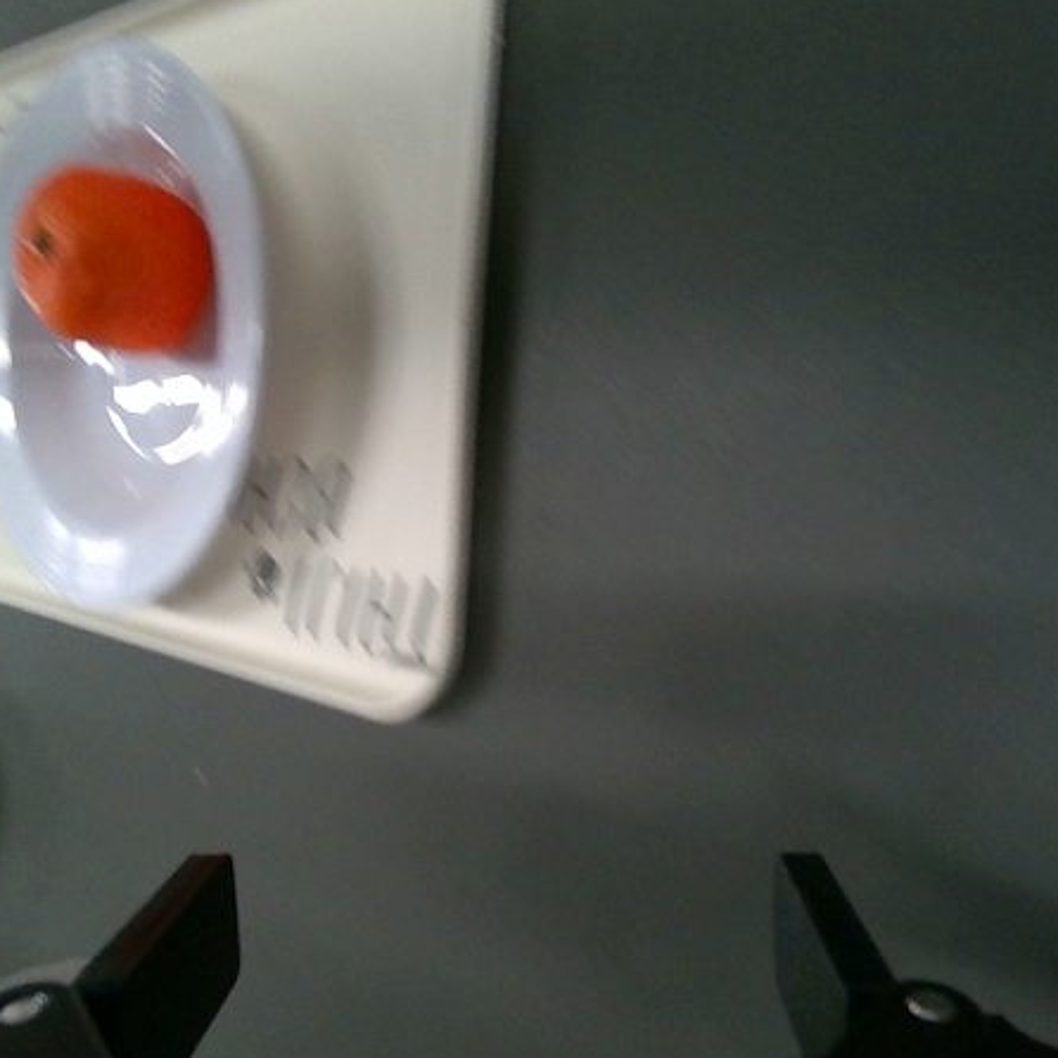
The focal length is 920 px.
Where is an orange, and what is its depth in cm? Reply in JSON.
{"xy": [115, 257], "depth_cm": 33.5}
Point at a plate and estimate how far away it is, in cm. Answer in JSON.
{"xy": [115, 511], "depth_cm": 42.1}
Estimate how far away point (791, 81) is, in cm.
23.8
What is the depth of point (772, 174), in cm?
24.2
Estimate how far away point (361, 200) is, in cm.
32.6
